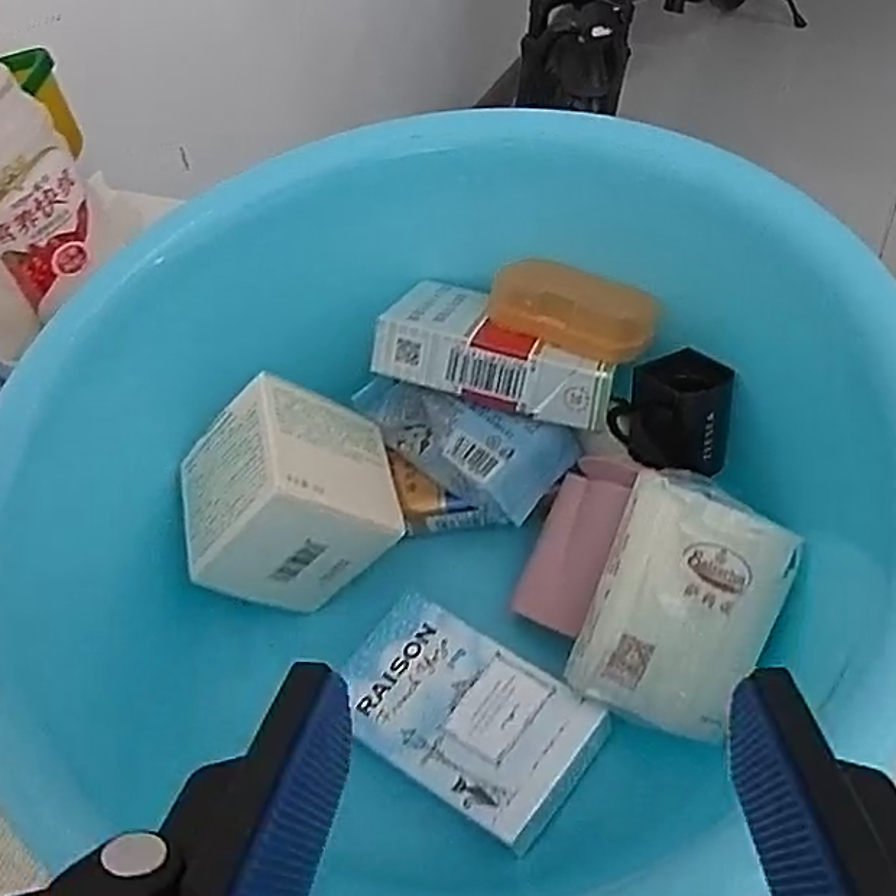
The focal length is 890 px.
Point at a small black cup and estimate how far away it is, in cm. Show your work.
Pixel: (682, 412)
Opposite edges: (613, 401), (731, 418)
Size in the image = √((731 − 613)² + (418 − 401)²) = 119 px
Real size ≈ 4.3 cm
Depth = focal length × real size / size in the image = 890 × 4.3 / 119 = 32.2 cm
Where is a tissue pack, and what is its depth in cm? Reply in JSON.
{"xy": [682, 616], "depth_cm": 27.4}
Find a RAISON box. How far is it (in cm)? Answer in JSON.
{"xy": [479, 739], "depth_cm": 27.8}
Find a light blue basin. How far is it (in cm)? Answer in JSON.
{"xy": [825, 356], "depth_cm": 26.7}
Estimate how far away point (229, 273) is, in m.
0.325
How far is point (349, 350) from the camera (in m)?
0.364
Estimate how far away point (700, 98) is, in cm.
165.1
